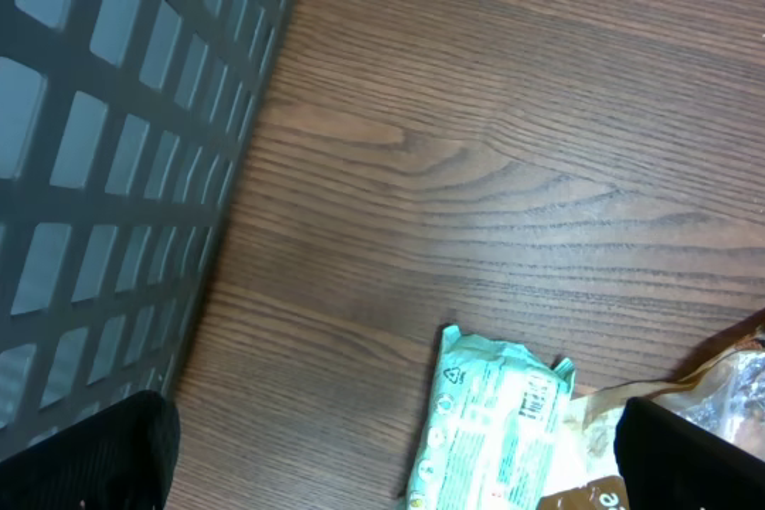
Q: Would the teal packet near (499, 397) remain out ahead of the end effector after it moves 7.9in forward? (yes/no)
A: no
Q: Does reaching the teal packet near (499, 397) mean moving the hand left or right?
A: right
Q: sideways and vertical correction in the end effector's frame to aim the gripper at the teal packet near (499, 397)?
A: right 2.4in, down 4.4in
